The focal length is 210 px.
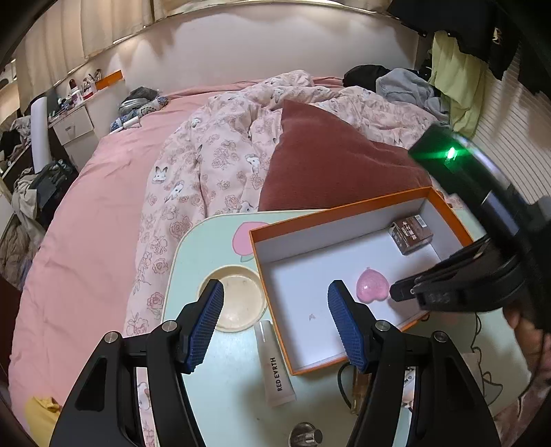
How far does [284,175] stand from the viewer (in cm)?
31.6

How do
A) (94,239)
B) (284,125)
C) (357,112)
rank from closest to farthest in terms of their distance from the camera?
(284,125), (94,239), (357,112)

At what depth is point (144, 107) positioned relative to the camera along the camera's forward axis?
3.005ft

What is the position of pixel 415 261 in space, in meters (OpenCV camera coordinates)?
(0.181, 0.040, 0.226)

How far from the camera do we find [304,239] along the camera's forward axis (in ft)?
0.72

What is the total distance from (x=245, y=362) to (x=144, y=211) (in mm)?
475

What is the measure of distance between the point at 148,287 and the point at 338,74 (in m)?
1.34

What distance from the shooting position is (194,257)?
249 millimetres

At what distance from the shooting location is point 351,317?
0.262 feet

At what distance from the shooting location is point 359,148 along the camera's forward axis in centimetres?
30.4

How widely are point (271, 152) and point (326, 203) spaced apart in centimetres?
34.5

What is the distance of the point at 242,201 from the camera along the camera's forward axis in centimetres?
42.6

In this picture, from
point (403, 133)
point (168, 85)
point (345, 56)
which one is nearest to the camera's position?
point (403, 133)

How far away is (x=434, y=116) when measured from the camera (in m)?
0.69

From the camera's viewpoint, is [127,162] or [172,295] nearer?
[172,295]

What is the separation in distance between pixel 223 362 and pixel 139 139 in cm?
101.1

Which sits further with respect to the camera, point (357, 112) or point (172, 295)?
point (357, 112)

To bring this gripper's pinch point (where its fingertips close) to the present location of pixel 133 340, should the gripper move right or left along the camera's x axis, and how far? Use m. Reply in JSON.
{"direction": "left", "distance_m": 0.057}

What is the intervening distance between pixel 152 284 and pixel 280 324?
0.21 m

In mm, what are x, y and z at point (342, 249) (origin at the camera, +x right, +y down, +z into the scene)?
(81, 23, 244)

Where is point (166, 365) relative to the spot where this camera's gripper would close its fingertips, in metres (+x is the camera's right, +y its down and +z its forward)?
(-0.034, 0.009, -0.079)

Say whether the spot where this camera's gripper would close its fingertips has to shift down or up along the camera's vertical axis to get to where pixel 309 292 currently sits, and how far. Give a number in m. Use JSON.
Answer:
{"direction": "down", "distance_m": 0.031}

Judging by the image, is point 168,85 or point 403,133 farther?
point 168,85

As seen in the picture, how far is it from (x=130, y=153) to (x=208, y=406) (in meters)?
0.93

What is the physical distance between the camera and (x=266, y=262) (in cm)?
23.4

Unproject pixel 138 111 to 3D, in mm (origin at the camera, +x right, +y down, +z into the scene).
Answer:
(-794, -695, 906)

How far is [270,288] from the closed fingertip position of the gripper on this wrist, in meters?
0.09
